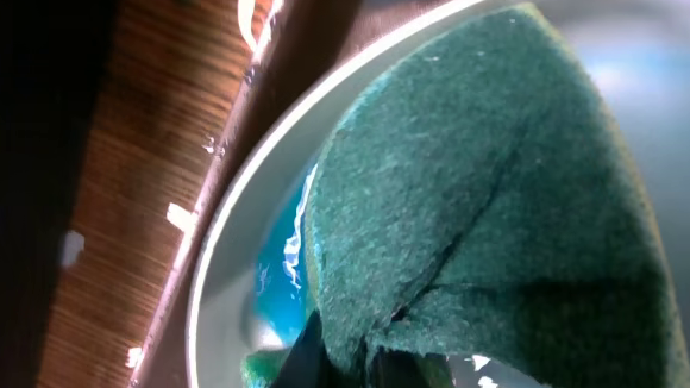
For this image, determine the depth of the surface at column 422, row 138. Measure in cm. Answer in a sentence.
From the viewpoint of this photo, the surface at column 422, row 138 is 8.7 cm away.

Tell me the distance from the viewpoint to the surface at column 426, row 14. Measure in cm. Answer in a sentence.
From the viewpoint of this photo, the surface at column 426, row 14 is 8.4 cm away.

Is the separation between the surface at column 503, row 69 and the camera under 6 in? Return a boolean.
true

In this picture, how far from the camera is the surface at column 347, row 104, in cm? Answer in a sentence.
The z-distance from the camera to the surface at column 347, row 104 is 9.2 cm.

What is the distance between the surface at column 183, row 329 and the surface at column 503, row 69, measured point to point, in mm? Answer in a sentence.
Between the surface at column 183, row 329 and the surface at column 503, row 69, the distance is 116 mm.

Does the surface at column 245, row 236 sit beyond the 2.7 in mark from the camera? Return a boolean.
true

